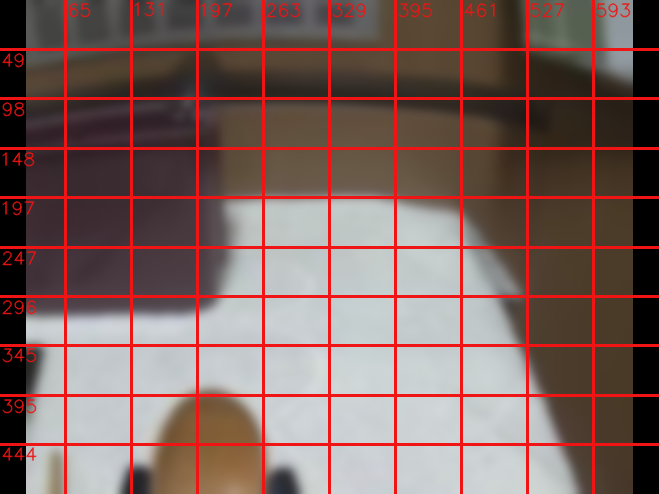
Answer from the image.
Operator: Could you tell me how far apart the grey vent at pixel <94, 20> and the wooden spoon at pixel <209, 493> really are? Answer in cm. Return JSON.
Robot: {"answer_cm": 37.0}
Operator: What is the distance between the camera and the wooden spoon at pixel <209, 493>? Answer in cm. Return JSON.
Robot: {"answer_cm": 10.1}
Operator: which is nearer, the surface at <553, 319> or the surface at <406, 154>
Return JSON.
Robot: {"answer": "surface at <406, 154>"}
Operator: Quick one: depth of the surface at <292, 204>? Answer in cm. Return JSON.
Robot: {"answer_cm": 39.5}
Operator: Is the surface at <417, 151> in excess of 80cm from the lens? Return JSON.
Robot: {"answer": false}
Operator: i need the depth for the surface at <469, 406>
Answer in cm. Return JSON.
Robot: {"answer_cm": 21.0}
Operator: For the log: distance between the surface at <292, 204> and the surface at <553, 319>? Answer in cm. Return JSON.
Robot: {"answer_cm": 29.1}
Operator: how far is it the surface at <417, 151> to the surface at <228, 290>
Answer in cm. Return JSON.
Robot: {"answer_cm": 20.3}
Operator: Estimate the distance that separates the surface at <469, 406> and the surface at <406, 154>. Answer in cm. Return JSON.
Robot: {"answer_cm": 23.7}
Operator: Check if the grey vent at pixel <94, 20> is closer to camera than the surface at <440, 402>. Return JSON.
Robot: {"answer": false}
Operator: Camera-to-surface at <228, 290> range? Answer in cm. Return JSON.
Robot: {"answer_cm": 28.8}
